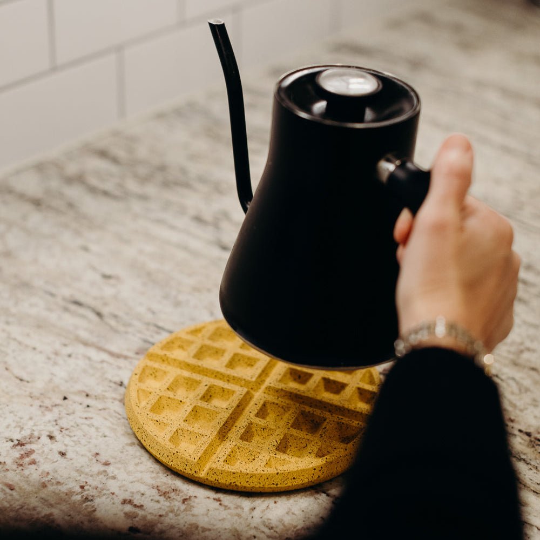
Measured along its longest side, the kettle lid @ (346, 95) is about 3 inches.
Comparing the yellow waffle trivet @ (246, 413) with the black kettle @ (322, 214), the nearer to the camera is the black kettle.
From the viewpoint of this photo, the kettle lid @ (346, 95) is 26 inches away.
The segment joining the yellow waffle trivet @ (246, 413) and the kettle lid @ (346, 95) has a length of 10 inches.
